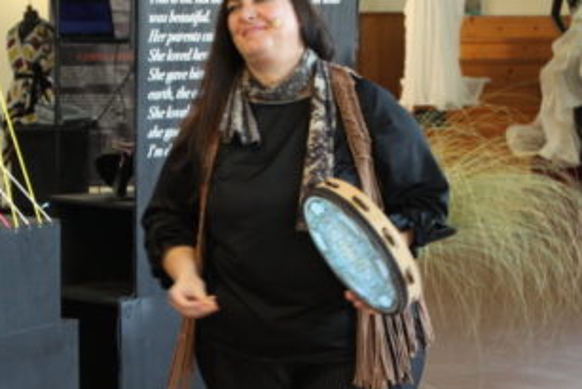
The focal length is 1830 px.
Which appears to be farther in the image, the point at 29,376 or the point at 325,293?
the point at 29,376

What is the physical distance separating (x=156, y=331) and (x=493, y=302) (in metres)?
4.32

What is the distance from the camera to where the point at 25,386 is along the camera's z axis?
5.74 m

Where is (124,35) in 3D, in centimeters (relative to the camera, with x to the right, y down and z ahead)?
(-118, -113, 1301)

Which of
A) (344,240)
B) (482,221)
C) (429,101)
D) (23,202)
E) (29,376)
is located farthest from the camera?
(429,101)

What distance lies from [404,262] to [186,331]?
653 mm

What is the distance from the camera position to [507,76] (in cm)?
1708

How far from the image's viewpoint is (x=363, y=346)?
12.6ft

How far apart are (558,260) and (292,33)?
422 centimetres

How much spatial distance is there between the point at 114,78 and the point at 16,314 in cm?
771

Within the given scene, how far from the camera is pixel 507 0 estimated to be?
18849 millimetres

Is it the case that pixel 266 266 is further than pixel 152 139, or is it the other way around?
pixel 152 139

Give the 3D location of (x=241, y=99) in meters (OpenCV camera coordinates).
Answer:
(-0.11, -0.21, 3.98)

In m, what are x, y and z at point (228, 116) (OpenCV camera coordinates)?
(-0.14, -0.17, 3.98)

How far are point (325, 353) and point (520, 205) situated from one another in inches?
165

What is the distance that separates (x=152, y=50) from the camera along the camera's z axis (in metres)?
6.60

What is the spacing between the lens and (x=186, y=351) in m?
4.12

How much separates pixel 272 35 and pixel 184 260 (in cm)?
53

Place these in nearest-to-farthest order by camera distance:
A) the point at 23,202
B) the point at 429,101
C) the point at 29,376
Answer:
the point at 29,376 < the point at 23,202 < the point at 429,101

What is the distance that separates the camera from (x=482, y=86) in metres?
16.7

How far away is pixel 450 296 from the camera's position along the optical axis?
1143 cm

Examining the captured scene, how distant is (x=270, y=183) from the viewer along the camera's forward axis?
393 cm

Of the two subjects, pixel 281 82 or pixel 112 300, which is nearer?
pixel 281 82
